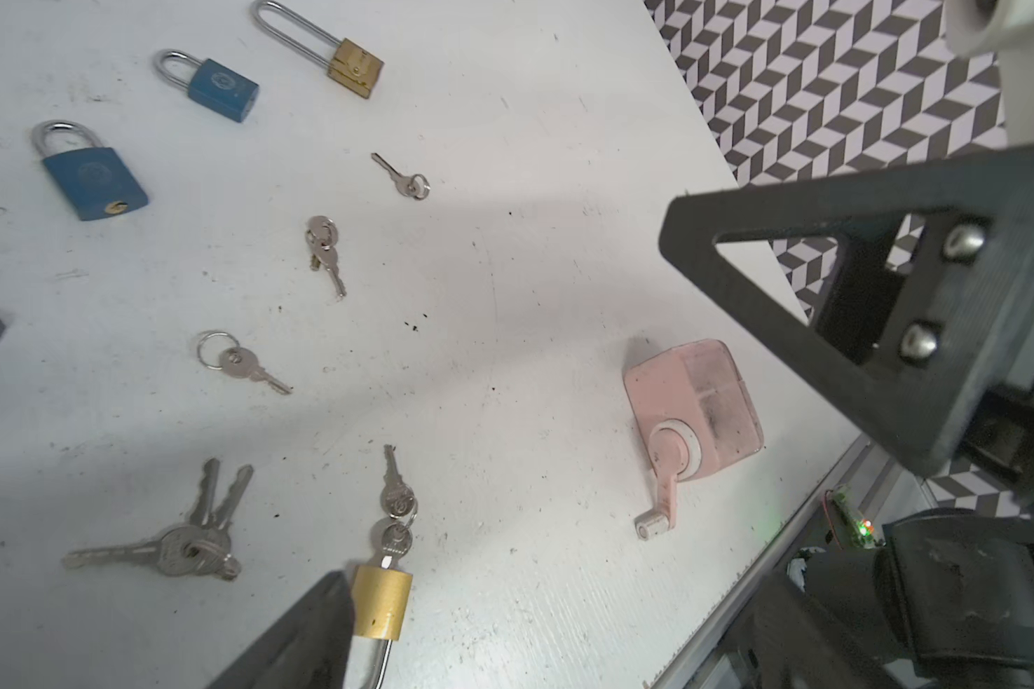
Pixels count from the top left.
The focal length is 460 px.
**Splitting the image down the middle, would the right piece hold more or less of the long-shackled brass padlock at (355, 68) than the left piece?**
Less

**Which would a lidar pulse from the camera bounce back from later: the blue padlock at (102, 190) or the small key at (411, 185)?**
The small key

**Which direction of camera yaw, right or left, would take the long-shackled brass padlock at (355, 68) farther from the middle of the image?**
Right

**Pulling the blue padlock at (102, 190) toward the side edge of the photo it's closest to: left or right?**
Left

**If an editor dragged the two together until they overlapped, respecting occlusion by depth, which of the long-shackled brass padlock at (355, 68) or the blue padlock at (102, 190) would get covered?**
The long-shackled brass padlock

**Suppose someone exchanges the positions of the blue padlock at (102, 190) and the small key at (411, 185); where would the small key at (411, 185) sit relative to the blue padlock at (102, 190) in the photo, left or right?**
Left

